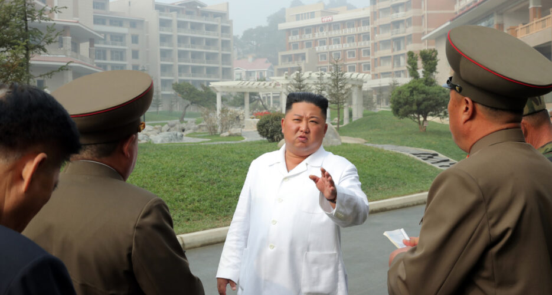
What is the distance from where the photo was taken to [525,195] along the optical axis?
1.54 m

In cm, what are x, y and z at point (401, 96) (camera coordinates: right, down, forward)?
(599, -244, 2302)

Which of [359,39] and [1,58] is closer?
[1,58]

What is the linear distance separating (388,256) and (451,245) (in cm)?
457

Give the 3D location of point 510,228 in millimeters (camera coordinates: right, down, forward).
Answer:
(738, 255, 1512)

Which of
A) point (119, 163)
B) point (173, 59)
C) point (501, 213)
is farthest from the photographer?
point (173, 59)

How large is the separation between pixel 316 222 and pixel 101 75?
140cm

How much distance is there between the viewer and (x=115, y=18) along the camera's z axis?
65438 mm

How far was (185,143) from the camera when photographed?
66.3 ft

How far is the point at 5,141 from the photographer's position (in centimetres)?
107

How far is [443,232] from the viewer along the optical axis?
1558 mm

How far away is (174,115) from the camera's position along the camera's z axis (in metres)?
55.9

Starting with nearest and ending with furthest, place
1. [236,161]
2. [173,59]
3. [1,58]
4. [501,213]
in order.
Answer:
[501,213] < [1,58] < [236,161] < [173,59]

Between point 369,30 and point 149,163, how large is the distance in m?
61.4

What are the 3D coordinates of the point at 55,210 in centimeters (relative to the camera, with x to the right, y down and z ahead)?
(-79, 23, 172)

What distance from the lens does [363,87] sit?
53.1 meters

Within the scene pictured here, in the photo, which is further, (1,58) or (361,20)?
(361,20)

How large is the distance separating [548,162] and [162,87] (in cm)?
6841

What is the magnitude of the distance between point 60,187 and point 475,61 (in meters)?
1.57

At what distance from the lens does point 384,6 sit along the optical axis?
60750 mm

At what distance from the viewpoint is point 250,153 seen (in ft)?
44.2

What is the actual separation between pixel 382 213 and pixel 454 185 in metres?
7.26
